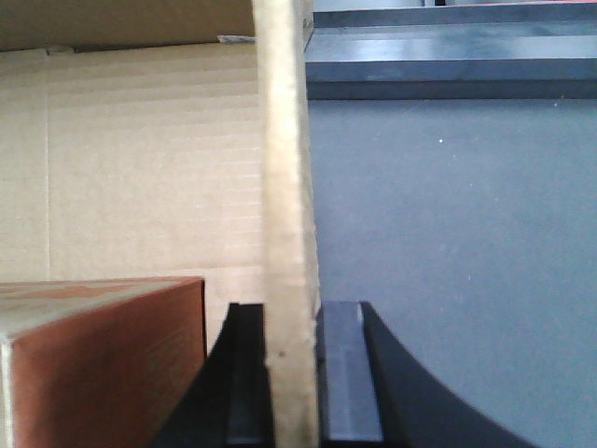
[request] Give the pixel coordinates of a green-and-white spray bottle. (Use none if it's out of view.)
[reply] none
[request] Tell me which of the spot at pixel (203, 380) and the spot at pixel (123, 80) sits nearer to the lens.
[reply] the spot at pixel (203, 380)
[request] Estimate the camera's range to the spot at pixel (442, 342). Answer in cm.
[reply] 51.3 centimetres
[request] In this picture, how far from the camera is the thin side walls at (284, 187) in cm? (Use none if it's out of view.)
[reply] 8.2 centimetres
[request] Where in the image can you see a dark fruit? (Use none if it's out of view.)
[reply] none
